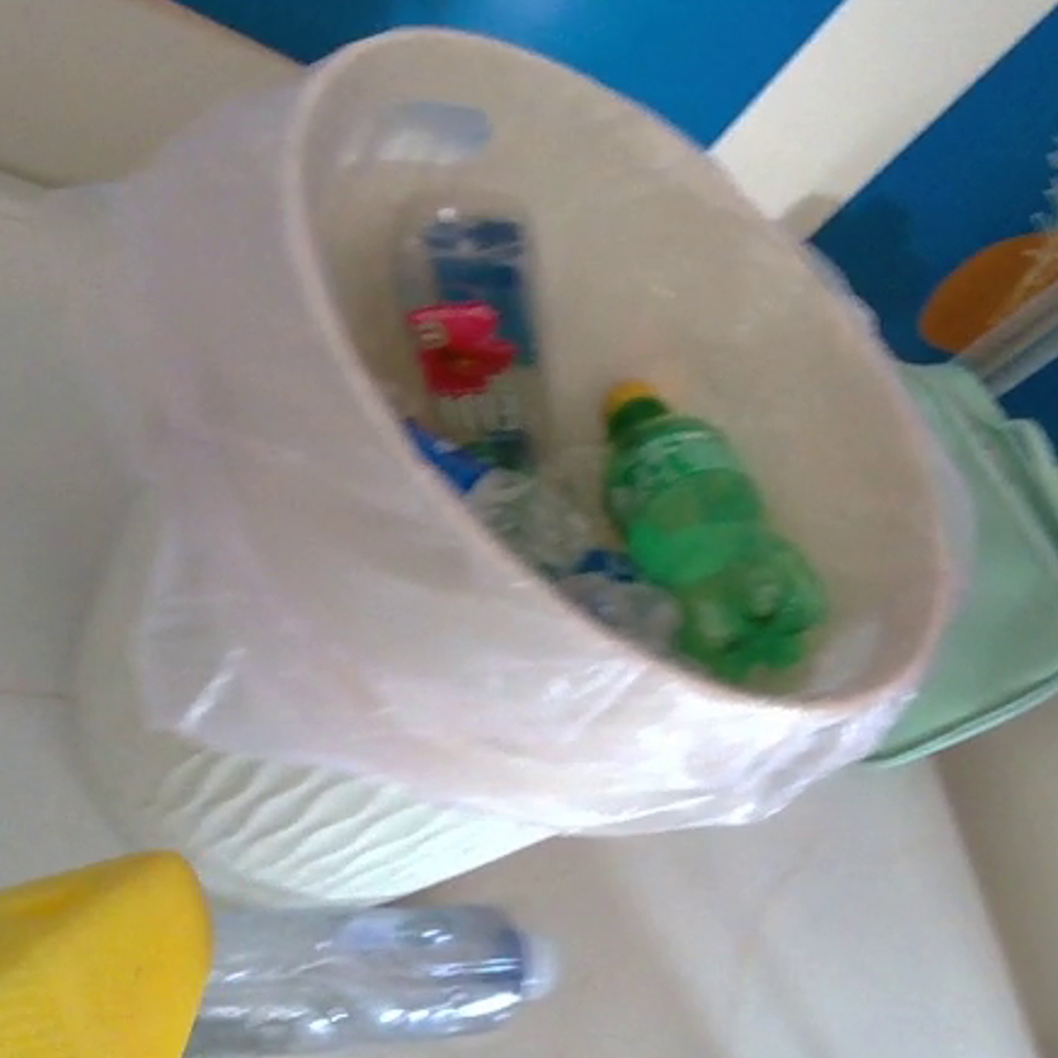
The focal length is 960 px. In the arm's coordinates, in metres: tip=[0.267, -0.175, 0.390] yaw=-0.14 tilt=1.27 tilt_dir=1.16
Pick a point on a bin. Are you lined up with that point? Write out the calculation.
Bin: pixel (618, 173)
Spot straight below the gripper: left of the image
Gap right in the image ≈ 0.046 m
Gap up in the image ≈ 0.338 m
Image right, in the arm's axes = (cos(yaw), sin(yaw)) = (cos(-0.14), sin(-0.14)) = (0.990, -0.140)
Image up, in the arm's axes = (-sin(yaw), cos(yaw)) = (0.140, 0.990)
Move = gap right × image right + gap up × image up = 0.046 × (0.990, -0.140) + 0.338 × (0.140, 0.990) = (0.093, 0.328) m
New position = tip + move = (0.267, -0.175) + (0.093, 0.328) = (0.360, 0.153) m
Length of the move = √(0.093² + 0.328²) = 0.341 m
Lined up (within 0.02 m)? 0.341 ≥ 0.02, so no
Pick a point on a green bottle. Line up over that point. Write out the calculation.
Green bottle: pixel (703, 536)
Spot straight below the gripper: left of the image
Gap right in the image ≈ 0.126 m
Gap up in the image ≈ 0.212 m
Image right, in the arm's axes = (cos(yaw), sin(yaw)) = (cos(-0.14), sin(-0.14)) = (0.990, -0.140)
Image up, in the arm's axes = (-sin(yaw), cos(yaw)) = (0.140, 0.990)
Move = gap right × image right + gap up × image up = 0.126 × (0.990, -0.140) + 0.212 × (0.140, 0.990) = (0.154, 0.192) m
New position = tip + move = (0.267, -0.175) + (0.154, 0.192) = (0.421, 0.017) m
Length of the move = √(0.154² + 0.192²) = 0.246 m
Lined up before the move (within 0.02 m)? 0.246 ≥ 0.02, so no
